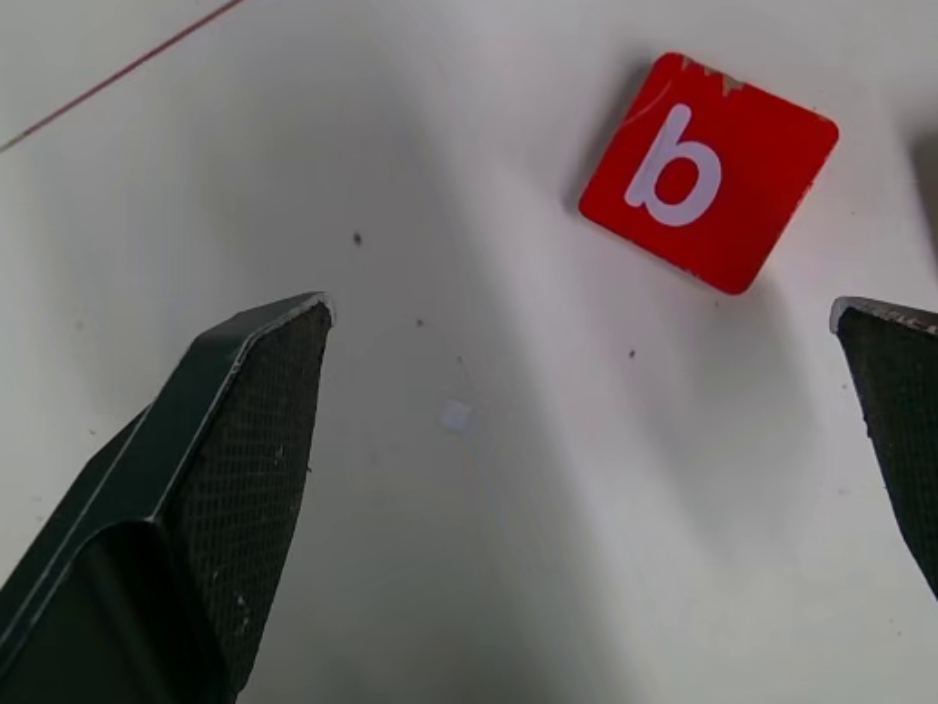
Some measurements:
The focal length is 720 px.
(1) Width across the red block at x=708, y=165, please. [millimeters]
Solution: Approximately 32 millimeters
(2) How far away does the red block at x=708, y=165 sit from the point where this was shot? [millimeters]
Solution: Approximately 120 millimeters
